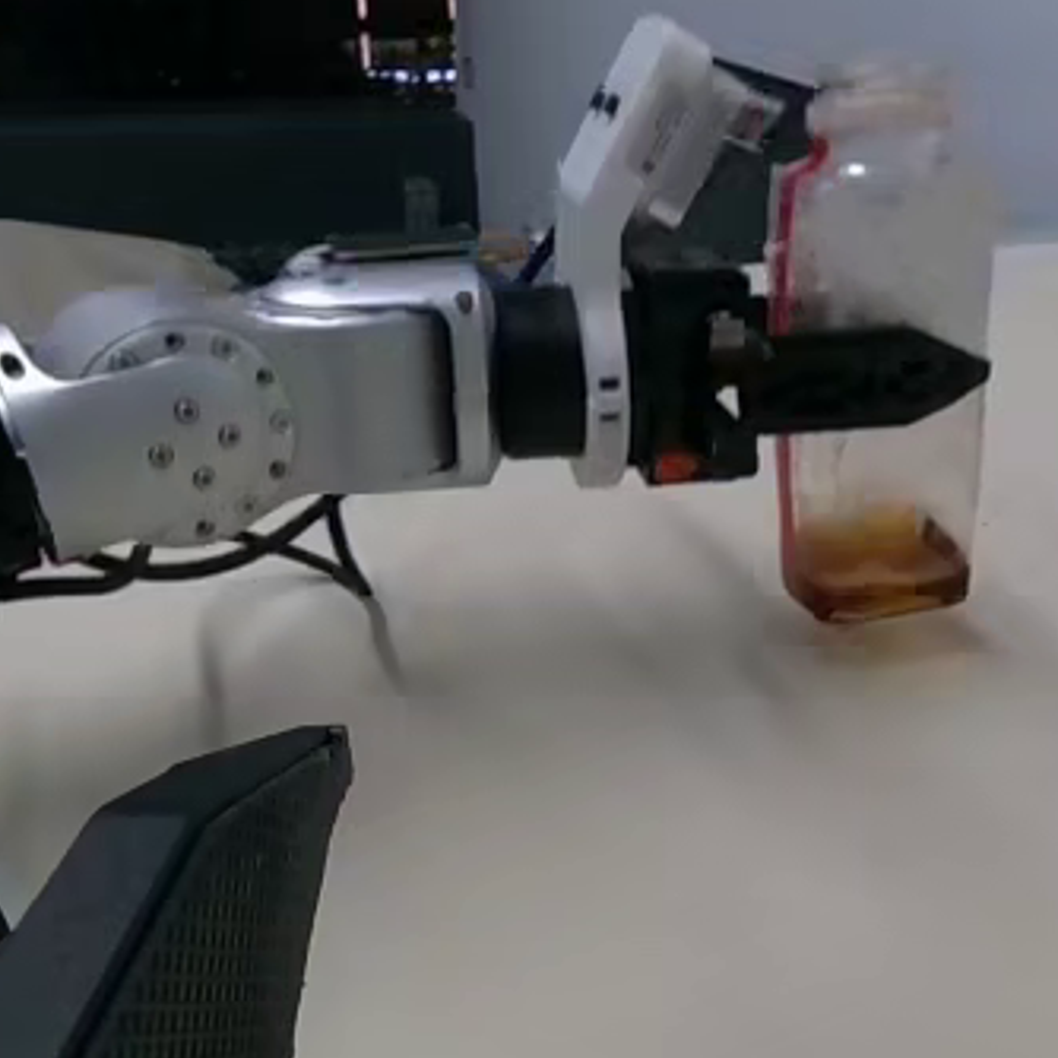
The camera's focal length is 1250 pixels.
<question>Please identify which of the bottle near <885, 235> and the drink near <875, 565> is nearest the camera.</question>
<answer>The bottle, it seems.</answer>
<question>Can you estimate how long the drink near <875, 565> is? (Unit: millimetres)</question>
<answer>around 57 mm</answer>
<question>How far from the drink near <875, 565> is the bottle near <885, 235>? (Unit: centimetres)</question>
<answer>That's roughly 10.6 cm.</answer>
